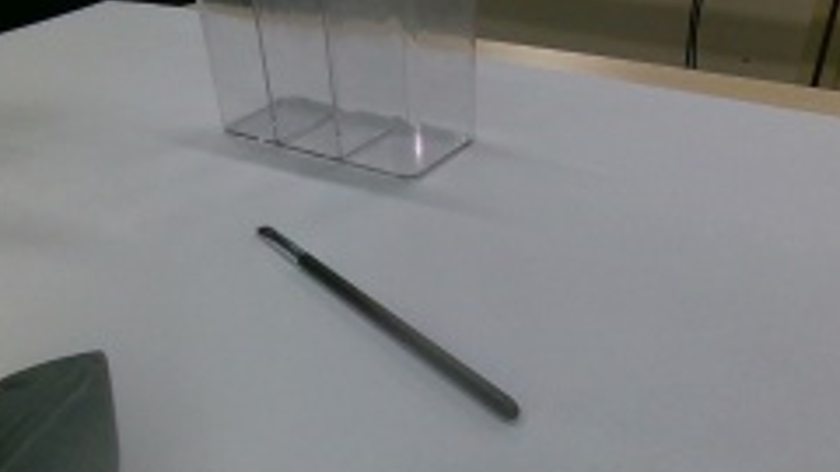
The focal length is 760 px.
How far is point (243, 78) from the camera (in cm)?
37.3
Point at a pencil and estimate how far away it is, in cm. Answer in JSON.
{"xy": [386, 323], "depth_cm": 25.7}
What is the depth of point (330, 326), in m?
0.261
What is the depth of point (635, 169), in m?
0.348
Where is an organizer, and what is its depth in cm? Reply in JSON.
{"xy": [341, 43], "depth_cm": 32.5}
